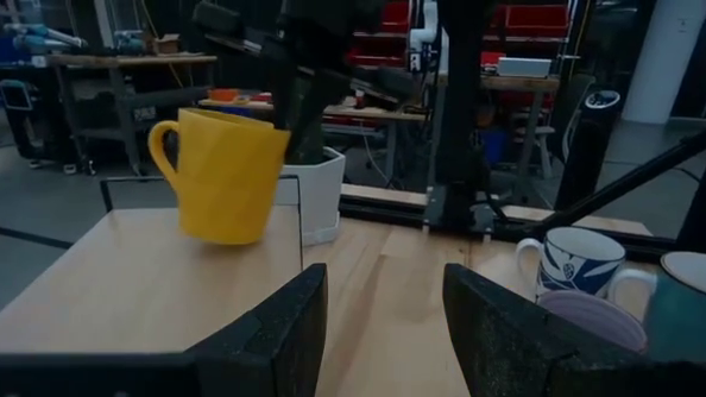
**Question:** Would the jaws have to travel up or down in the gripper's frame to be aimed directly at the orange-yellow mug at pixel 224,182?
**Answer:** down

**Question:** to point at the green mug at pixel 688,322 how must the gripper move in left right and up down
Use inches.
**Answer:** right 12.0, down 6.4

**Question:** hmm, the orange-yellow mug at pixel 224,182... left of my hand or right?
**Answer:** left

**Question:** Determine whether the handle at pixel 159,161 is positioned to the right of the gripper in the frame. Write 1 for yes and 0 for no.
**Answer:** 0

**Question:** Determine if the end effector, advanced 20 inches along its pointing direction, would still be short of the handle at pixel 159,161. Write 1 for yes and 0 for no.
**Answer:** 0

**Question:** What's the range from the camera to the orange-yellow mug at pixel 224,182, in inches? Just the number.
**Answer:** 11.7

